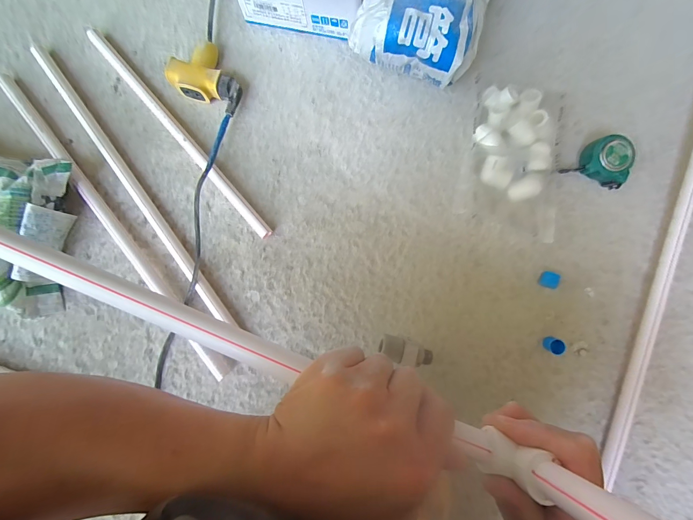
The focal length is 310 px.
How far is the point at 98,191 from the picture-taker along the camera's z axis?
0.51 meters

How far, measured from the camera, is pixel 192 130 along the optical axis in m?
0.52

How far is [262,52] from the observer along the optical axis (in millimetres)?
527

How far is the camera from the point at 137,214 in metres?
0.51

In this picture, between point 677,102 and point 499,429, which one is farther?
point 677,102

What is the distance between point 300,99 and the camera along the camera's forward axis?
516mm

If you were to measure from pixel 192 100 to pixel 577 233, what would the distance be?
66.2 centimetres

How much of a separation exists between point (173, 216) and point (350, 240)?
0.958ft

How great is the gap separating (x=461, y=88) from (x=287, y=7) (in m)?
0.30

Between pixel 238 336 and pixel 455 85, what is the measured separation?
51.8 centimetres

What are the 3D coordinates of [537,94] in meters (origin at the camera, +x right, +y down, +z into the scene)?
(0.288, -0.250, 0.470)

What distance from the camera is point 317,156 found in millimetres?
512

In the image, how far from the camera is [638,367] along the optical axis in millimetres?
449

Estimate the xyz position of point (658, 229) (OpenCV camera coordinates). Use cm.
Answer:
(47.8, -4.7, 47.7)

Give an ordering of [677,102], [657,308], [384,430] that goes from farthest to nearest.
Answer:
[677,102] > [657,308] > [384,430]

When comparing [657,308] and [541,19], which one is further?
[541,19]

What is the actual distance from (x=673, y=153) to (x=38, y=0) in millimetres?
1070

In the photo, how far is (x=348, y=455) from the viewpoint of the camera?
17.1 cm

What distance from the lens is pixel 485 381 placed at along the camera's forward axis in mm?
477

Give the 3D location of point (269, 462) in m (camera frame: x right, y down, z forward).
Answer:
(-0.045, 0.119, 0.183)

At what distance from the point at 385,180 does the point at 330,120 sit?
0.447 ft

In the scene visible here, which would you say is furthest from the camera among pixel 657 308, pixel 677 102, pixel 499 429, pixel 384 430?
pixel 677 102
